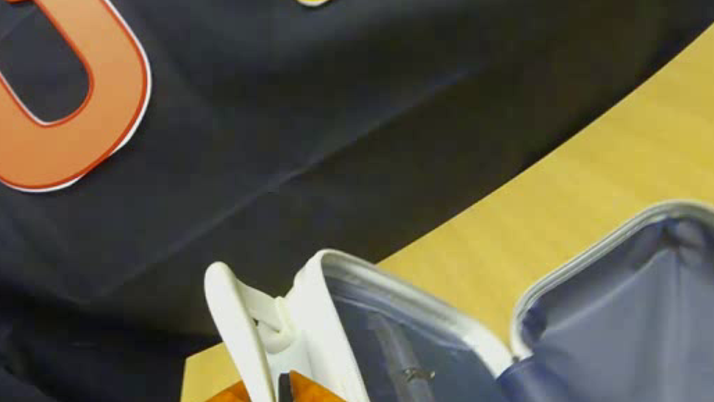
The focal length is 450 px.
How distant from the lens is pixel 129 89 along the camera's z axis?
421mm

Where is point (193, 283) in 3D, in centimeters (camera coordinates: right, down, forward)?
(-20.9, 12.3, 54.0)

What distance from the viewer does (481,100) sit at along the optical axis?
51.3cm

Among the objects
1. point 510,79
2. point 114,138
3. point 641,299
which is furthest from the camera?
point 510,79

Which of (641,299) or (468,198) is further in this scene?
(468,198)

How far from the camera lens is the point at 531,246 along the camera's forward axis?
0.484m

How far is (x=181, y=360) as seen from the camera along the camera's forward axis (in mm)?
602

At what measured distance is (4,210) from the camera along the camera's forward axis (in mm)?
434

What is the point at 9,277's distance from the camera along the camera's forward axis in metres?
0.459

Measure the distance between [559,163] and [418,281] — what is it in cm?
26.5

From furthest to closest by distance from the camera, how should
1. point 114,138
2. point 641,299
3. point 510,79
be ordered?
point 510,79
point 114,138
point 641,299

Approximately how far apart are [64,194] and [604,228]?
630 millimetres

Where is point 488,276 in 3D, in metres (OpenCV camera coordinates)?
(0.150, 0.095, 0.481)

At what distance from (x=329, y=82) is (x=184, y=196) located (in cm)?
22.4

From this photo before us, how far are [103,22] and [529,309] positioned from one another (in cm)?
52.4

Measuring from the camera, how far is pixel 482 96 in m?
0.511

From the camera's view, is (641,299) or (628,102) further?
(628,102)

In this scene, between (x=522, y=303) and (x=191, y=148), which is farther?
(x=191, y=148)

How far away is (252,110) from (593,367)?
441mm

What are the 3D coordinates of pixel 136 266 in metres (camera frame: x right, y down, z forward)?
(-0.277, 0.097, 0.511)

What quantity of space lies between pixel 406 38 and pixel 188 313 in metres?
0.486

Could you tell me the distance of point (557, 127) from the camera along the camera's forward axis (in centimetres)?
55.8

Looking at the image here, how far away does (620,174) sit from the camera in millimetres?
490
